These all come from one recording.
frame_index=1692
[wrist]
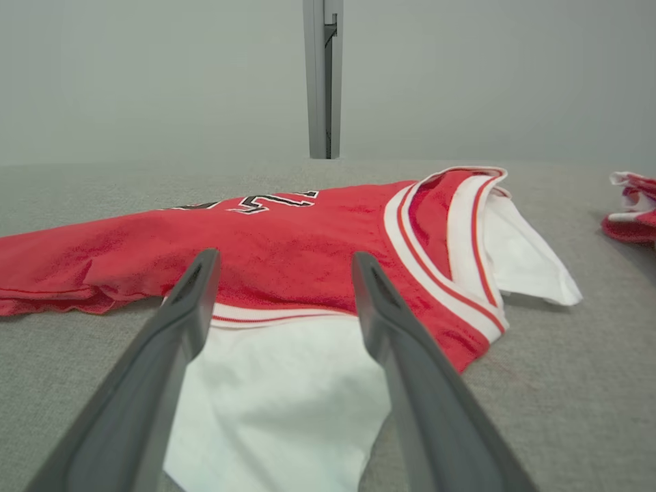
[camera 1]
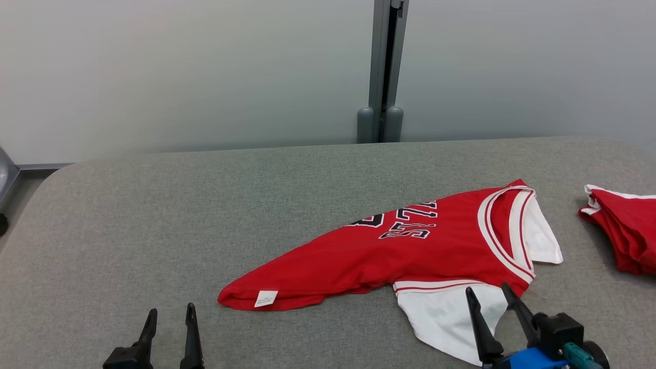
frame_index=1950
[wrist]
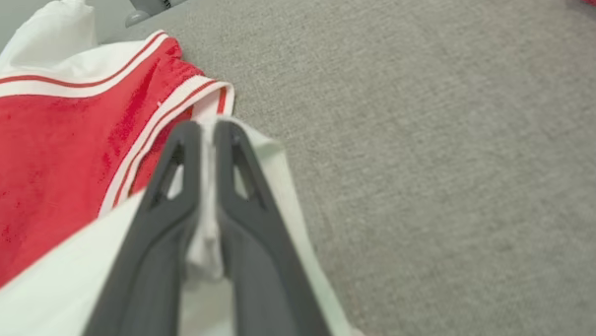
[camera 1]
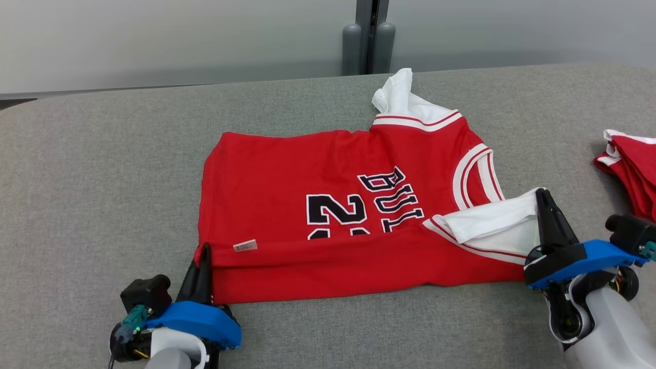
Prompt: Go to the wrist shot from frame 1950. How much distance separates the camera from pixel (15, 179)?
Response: Pixel (15, 179) appears at a camera distance of 20.6 cm.

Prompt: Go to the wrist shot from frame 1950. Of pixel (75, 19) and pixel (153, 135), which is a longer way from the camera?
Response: As for pixel (75, 19) and pixel (153, 135), the farther away is pixel (75, 19).

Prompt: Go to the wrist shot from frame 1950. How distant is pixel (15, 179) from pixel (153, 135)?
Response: Measured in 3D, the distance from pixel (153, 135) to pixel (15, 179) is 6.9 cm.

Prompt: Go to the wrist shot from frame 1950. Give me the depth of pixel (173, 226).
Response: As far as I can tell, pixel (173, 226) is 7.6 cm from the camera.

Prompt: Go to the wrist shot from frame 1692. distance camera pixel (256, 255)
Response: Pixel (256, 255) appears at a camera distance of 19.7 cm.

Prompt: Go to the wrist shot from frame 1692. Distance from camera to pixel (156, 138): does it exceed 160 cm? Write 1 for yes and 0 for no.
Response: 0

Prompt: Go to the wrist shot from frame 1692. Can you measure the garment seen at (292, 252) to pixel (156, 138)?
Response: Straight-line distance, the garment seen at (292, 252) to pixel (156, 138): 68.7 cm.

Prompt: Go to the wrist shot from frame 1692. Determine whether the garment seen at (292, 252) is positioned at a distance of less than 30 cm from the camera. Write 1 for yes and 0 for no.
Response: 1

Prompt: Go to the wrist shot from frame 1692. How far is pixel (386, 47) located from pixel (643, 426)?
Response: Going straight from pixel (386, 47) to pixel (643, 426) covers 61.1 cm.

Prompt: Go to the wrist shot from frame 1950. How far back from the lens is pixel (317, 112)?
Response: The picture puts pixel (317, 112) at a depth of 19.9 cm.

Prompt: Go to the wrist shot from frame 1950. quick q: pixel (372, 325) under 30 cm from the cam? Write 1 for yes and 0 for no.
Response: 1

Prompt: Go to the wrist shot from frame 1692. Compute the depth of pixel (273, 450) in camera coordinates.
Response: Measured from the camera, pixel (273, 450) is 14.3 cm away.

